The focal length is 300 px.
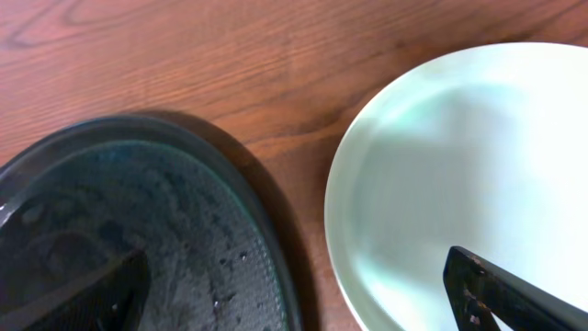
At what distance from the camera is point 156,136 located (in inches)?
9.73

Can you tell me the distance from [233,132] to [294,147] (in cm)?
5.4

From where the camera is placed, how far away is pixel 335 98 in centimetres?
22.2

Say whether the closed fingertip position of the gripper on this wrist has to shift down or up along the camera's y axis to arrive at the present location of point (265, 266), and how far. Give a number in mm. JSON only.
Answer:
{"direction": "down", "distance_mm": 32}

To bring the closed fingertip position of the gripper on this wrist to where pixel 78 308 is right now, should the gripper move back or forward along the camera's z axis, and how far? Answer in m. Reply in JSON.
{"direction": "back", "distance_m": 0.029}

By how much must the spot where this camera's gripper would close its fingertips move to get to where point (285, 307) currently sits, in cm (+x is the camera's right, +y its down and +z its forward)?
(-0.3, 5.3, 8.7)

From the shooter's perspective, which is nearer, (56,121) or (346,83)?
(346,83)

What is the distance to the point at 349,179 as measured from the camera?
18.0 centimetres

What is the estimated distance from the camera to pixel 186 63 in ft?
0.91

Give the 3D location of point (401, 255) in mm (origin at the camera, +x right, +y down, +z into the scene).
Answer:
(64, 53, 172)

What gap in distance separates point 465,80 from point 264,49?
0.519 feet

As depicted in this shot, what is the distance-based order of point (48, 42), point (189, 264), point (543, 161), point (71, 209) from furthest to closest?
point (48, 42) → point (71, 209) → point (189, 264) → point (543, 161)

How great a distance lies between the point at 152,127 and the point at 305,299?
0.18 metres

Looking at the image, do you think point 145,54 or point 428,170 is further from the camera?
point 145,54

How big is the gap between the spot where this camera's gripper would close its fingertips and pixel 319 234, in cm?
10.3

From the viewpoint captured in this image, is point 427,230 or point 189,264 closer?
point 427,230

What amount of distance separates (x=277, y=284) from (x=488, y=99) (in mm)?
171

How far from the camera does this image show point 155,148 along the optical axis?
0.826 ft

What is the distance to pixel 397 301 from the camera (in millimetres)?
166

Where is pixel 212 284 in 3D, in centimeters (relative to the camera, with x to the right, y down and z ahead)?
(-5.4, 8.2, 20.3)

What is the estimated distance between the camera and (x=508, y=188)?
0.17 m

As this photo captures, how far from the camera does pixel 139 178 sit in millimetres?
249

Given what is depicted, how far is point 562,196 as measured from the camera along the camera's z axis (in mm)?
157

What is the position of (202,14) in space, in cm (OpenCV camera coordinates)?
(-8.8, -14.8, 29.3)

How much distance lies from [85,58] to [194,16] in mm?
138

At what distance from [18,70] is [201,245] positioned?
350 millimetres

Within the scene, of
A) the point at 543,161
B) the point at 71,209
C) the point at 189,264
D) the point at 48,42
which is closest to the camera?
the point at 543,161
